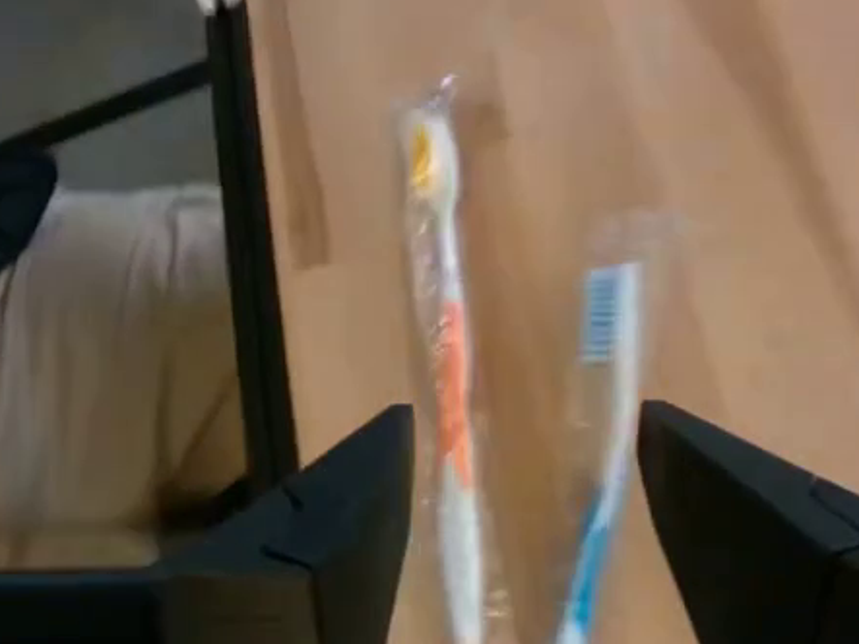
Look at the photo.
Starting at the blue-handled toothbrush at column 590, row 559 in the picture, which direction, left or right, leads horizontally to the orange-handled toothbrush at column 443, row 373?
Left.
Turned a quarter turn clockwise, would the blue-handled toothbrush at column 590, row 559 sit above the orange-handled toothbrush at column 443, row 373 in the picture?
No.
